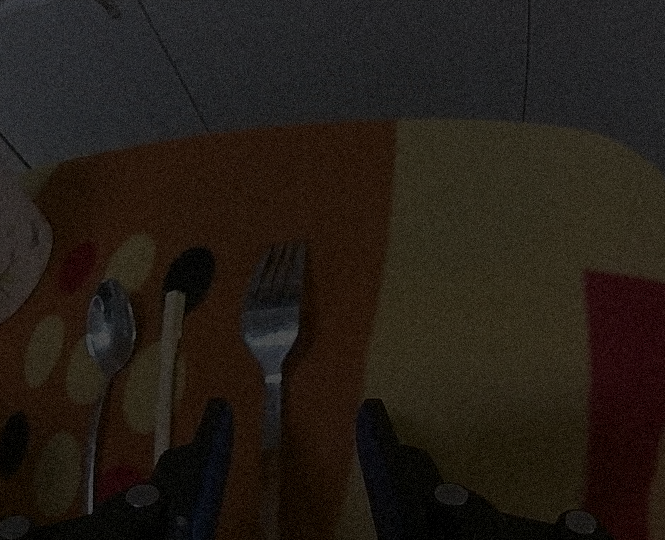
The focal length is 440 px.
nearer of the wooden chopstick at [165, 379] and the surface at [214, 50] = the wooden chopstick at [165, 379]
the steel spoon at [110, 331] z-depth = 174mm
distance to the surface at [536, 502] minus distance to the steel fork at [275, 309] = -46mm
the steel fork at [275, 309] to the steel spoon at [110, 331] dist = 78mm
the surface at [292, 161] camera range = 226mm
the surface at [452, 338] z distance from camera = 156mm
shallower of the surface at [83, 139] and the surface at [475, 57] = the surface at [475, 57]
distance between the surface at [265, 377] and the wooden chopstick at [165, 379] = 46mm
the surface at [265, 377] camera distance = 155mm
